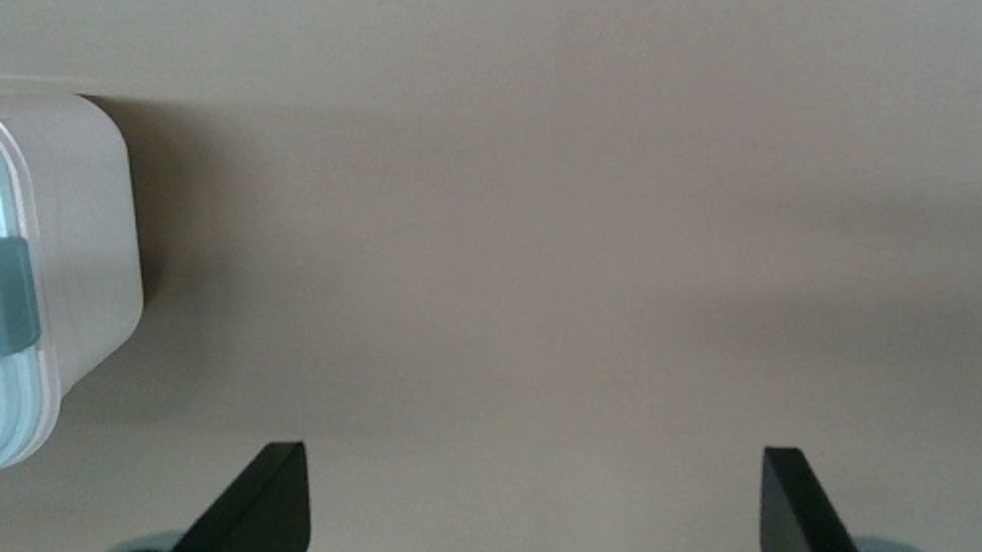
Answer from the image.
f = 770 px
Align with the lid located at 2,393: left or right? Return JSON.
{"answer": "left"}

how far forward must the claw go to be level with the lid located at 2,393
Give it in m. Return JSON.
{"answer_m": 0.259}

